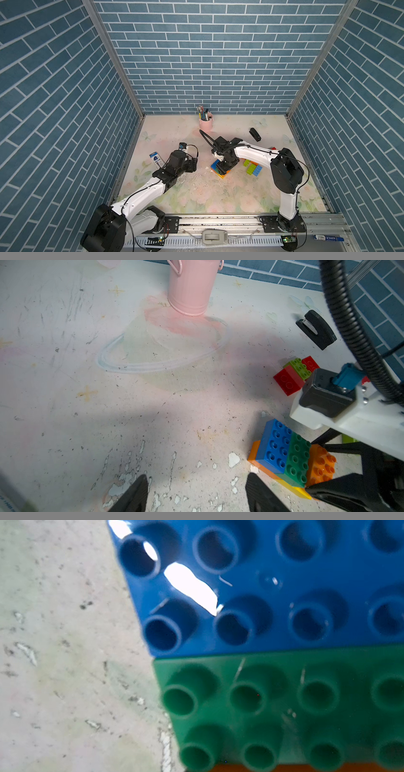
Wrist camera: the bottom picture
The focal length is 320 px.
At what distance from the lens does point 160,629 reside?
0.080 m

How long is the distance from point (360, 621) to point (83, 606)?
0.106 m

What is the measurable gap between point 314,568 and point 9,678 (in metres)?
0.147

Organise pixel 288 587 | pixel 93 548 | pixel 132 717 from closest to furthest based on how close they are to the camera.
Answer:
pixel 288 587 < pixel 93 548 < pixel 132 717

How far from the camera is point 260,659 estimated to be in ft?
0.241

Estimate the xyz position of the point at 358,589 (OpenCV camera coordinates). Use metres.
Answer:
(0.031, -0.010, 0.059)

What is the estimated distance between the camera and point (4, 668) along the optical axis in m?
0.167

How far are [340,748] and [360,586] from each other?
0.035 metres

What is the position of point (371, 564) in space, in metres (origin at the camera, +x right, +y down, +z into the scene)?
(0.032, -0.014, 0.056)

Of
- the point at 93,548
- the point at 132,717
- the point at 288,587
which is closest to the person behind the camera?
the point at 288,587

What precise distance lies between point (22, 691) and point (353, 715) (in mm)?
144

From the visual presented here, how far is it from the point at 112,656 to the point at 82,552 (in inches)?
1.51

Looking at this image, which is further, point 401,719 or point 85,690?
point 85,690

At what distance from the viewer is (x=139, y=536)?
6.9cm

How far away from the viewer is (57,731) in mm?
176

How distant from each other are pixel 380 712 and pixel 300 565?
37 millimetres

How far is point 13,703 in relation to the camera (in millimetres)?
176

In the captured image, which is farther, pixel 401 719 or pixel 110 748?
pixel 110 748

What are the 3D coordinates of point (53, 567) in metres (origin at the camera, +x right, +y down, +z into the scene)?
(-0.050, -0.027, 0.134)

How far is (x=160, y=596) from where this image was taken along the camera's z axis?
76 mm

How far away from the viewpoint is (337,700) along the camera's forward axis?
67mm

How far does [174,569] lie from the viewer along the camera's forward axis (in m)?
0.072

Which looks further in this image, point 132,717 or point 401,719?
point 132,717
